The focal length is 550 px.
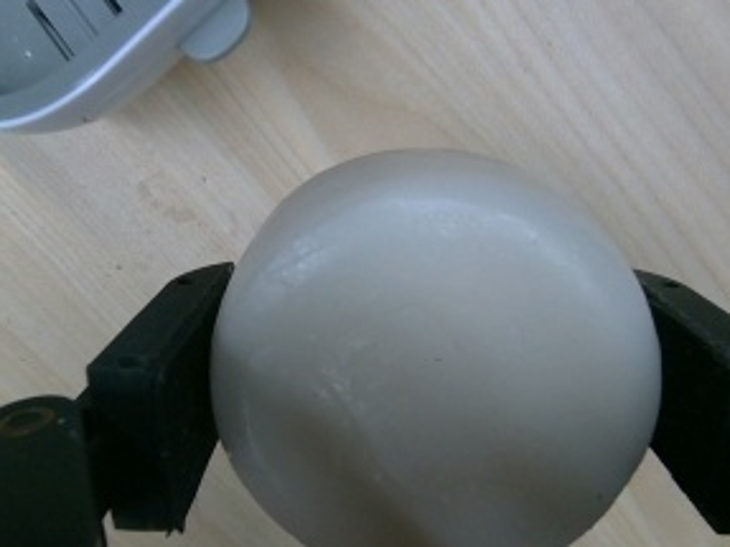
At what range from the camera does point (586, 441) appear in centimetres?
7.1

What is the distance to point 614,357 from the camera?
7.0cm

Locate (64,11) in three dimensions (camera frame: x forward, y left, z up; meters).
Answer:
(0.147, 0.080, 0.070)

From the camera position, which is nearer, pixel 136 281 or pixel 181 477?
pixel 181 477

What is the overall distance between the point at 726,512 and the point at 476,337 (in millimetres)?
40

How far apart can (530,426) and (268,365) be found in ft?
0.114

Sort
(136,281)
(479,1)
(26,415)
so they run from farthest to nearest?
(136,281) > (479,1) > (26,415)

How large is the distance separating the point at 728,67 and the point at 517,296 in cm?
15.9

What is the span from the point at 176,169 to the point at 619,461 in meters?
0.154

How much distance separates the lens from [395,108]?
175 millimetres

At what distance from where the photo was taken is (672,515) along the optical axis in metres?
0.214

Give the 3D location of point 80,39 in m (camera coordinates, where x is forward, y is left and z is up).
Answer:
(0.147, 0.076, 0.063)

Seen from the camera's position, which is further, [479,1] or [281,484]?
[479,1]

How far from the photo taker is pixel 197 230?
0.605 ft

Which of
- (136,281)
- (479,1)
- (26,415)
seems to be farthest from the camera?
(136,281)

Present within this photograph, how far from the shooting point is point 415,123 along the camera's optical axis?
0.177m

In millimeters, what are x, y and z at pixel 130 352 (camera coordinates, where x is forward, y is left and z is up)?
(70, 29, -10)

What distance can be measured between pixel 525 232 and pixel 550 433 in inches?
1.03

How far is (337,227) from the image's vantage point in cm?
6.9

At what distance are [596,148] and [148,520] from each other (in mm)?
166

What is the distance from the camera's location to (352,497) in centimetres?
7.4

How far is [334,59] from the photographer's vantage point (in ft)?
0.563

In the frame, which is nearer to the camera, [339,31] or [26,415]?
[26,415]
